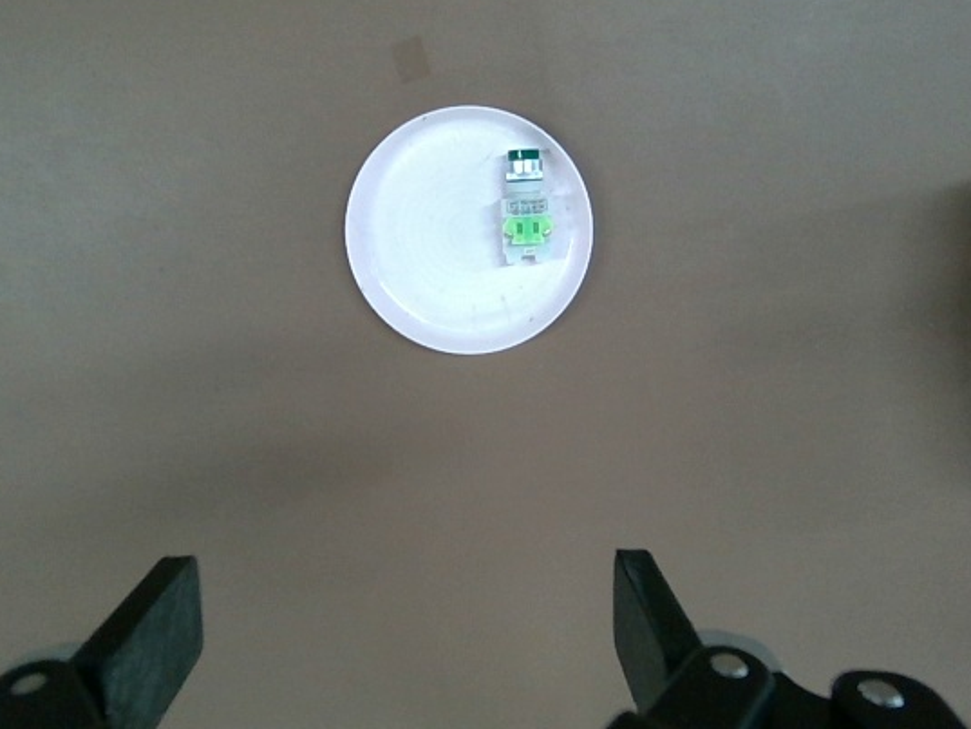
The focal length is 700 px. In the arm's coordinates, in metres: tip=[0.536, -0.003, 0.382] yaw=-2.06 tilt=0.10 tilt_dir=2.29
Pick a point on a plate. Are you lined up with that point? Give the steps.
Plate: at (424, 212)
Going straight down, the gripper lands at: (460, 292)
Offset right in the picture: about -0.027 m
Offset up in the picture: about 0.063 m
Picture right, in the arm's axes = (cos(yaw), sin(yaw)) = (cos(-2.06), sin(-2.06)) = (-0.470, -0.883)
Picture up, in the arm's axes = (-sin(yaw), cos(yaw)) = (0.883, -0.470)
Move = offset right * picture right + offset up * picture up = -0.027 * (-0.470, -0.883) + 0.063 * (0.883, -0.470) = (0.068, -0.006) m
New position = tip + move = (0.536, -0.003) + (0.068, -0.006) = (0.604, -0.009) m
Length of the move = sqrt(0.068^2 + (-0.006)^2) = 0.068 m
Lined up (within 0.02 m)? 0.068 >= 0.02, so no
